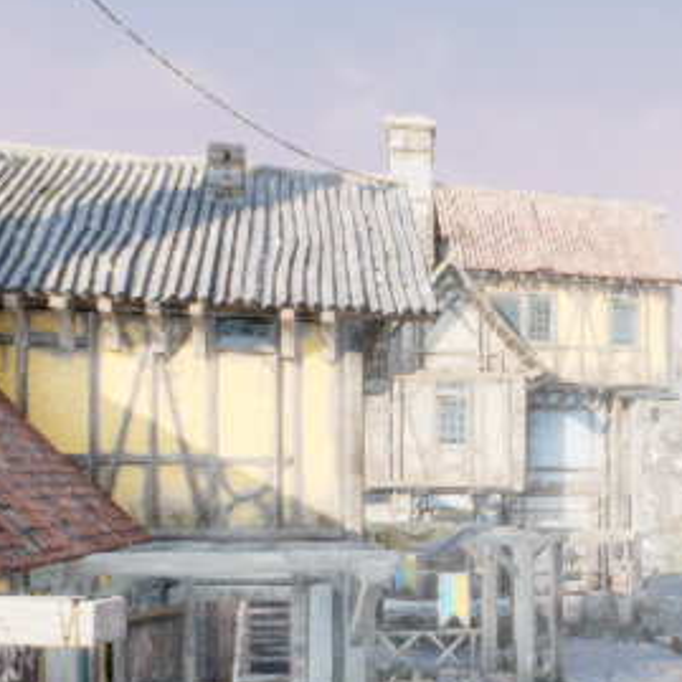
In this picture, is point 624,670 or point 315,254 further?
point 624,670

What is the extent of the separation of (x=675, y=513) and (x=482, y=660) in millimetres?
41125

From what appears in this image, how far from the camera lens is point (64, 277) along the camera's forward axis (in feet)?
35.2

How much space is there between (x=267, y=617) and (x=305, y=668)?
578cm

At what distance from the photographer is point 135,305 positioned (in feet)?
35.2

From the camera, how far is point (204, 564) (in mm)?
7419

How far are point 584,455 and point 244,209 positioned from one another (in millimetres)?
13507

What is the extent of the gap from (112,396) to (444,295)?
13112 millimetres

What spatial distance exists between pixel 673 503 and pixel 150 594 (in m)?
49.1

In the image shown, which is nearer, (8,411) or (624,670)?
(8,411)

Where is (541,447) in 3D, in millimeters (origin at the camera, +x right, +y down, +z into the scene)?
(5745, 3067, 22462)

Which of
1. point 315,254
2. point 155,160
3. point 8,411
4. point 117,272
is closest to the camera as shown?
point 8,411

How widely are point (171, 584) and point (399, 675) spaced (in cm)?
673

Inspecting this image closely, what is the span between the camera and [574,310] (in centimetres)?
2271

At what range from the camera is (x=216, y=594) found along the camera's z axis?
405 inches

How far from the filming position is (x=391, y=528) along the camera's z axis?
13.1 meters

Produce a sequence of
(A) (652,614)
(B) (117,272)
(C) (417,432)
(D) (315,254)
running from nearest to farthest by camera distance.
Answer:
(B) (117,272), (D) (315,254), (C) (417,432), (A) (652,614)

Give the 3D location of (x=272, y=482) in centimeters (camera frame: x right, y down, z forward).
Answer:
(-84, 189, 1060)

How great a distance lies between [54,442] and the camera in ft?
34.8

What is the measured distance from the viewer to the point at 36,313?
10924 mm

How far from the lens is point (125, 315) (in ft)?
36.0

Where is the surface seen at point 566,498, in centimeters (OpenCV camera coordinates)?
(648, 450, 2218)

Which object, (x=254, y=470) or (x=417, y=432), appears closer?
(x=254, y=470)
